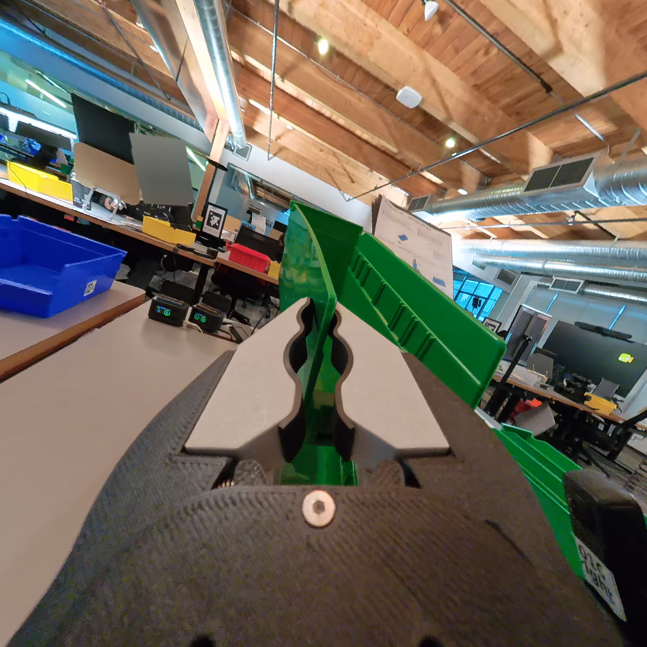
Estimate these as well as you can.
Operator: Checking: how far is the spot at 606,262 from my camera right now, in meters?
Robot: 4.545 meters
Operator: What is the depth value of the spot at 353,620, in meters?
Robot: 0.038 meters
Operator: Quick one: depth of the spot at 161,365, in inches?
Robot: 19.2 inches
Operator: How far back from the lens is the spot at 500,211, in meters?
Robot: 3.876 meters
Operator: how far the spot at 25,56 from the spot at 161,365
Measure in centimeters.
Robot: 831.3 centimeters
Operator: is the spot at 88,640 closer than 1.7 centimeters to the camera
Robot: No
